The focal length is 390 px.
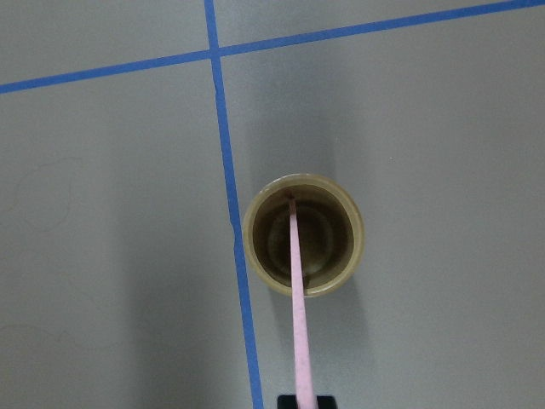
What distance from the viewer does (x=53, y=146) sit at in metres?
0.417

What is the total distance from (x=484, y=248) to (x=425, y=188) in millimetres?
79

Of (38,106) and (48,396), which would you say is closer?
(48,396)

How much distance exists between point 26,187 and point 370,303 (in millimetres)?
372

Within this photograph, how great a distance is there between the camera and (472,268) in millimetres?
376

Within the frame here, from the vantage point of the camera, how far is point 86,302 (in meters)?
0.396

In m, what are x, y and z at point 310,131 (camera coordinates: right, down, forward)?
(0.038, -0.073, 0.401)

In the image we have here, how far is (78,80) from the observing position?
0.424m

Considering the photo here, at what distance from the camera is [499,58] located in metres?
0.397

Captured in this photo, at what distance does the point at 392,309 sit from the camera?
0.376 meters

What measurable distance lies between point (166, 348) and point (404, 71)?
36.7cm

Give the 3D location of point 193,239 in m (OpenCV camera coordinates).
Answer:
(-0.080, 0.037, 0.396)

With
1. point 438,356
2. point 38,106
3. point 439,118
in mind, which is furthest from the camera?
point 38,106

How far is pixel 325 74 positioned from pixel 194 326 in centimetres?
28.7

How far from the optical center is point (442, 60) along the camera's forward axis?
0.401m

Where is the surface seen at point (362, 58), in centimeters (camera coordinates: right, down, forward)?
(9.2, -14.9, 40.6)

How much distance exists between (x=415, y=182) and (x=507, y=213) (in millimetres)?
92

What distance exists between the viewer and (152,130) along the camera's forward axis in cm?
41.2

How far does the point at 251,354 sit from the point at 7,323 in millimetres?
251

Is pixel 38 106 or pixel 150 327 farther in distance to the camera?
pixel 38 106

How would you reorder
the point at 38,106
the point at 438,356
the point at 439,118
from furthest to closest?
the point at 38,106 → the point at 439,118 → the point at 438,356

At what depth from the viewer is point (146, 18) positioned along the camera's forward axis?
427 mm
